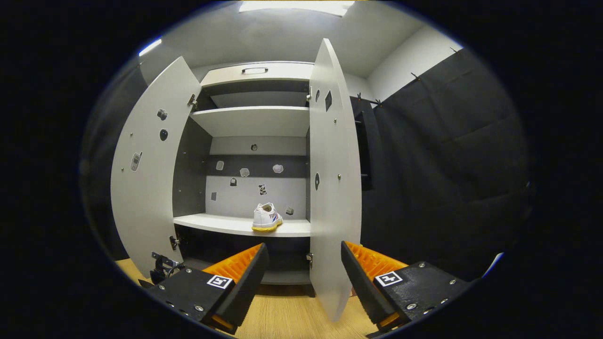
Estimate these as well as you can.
<question>Depth to the point at (419,119), please. Answer in a sentence.</question>
<answer>Seen from the camera, the point at (419,119) lies at a depth of 70.7 centimetres.</answer>
<question>The point at (412,233) — depth? Answer in a sentence.</question>
<answer>The distance from the camera to the point at (412,233) is 70.0 centimetres.</answer>
<question>Of the point at (298,257) and the point at (420,144), which sits deeper in the scene? Answer in a sentence.</question>
<answer>Of the point at (298,257) and the point at (420,144), the more remote from the camera is the point at (420,144).</answer>
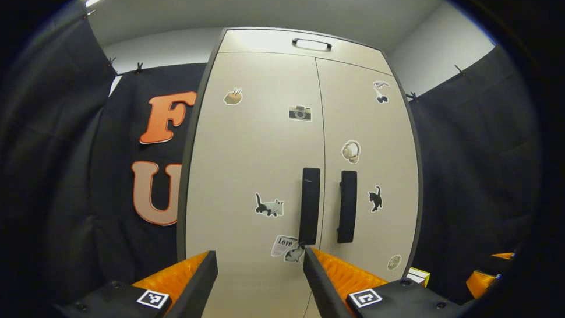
<question>Depth to the point at (235,202), please. Answer in a sentence.</question>
<answer>Seen from the camera, the point at (235,202) lies at a depth of 31.1 centimetres.</answer>
<question>The point at (221,297) — depth? Answer in a sentence.</question>
<answer>The distance from the camera to the point at (221,297) is 26.5 centimetres.</answer>
<question>Of the point at (327,269) and the point at (373,176), which sits deeper in the scene? Answer in a sentence.</question>
<answer>Of the point at (327,269) and the point at (373,176), the more remote from the camera is the point at (373,176).</answer>
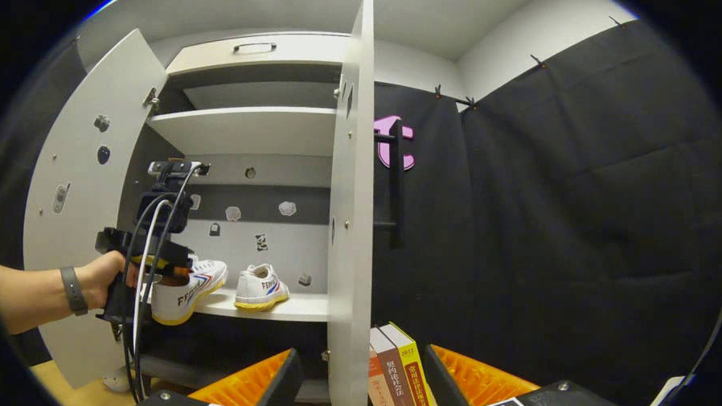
<question>Depth to the point at (417,83), please. Answer in a sentence.</question>
<answer>Seen from the camera, the point at (417,83) lies at a depth of 179.9 centimetres.</answer>
<question>The point at (270,295) — depth? Answer in a sentence.</question>
<answer>The distance from the camera to the point at (270,295) is 42.1 centimetres.</answer>
<question>Of the point at (428,232) and the point at (383,357), which sits deeper in the scene? Answer in a sentence.</question>
<answer>Of the point at (428,232) and the point at (383,357), the more remote from the camera is the point at (428,232).</answer>
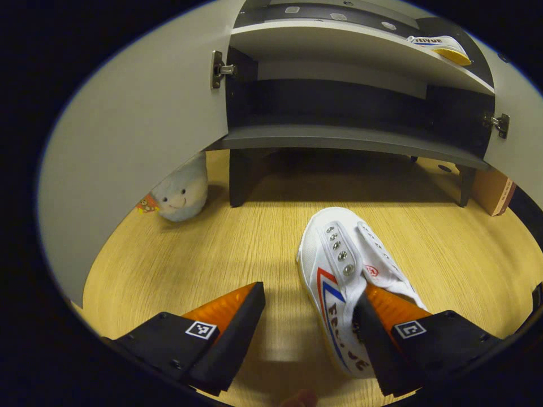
<question>Depth to the point at (436,312), please. Answer in a sentence.</question>
<answer>Seen from the camera, the point at (436,312) lies at a depth of 10.3 centimetres.</answer>
<question>The point at (379,326) — depth? Answer in a sentence.</question>
<answer>The distance from the camera to the point at (379,326) is 6.3 centimetres.</answer>
<question>Of the point at (253,113) and the point at (310,140), which sits deeper in the scene? Answer in a sentence.</question>
<answer>Of the point at (253,113) and the point at (310,140), the more remote from the camera is the point at (253,113).</answer>
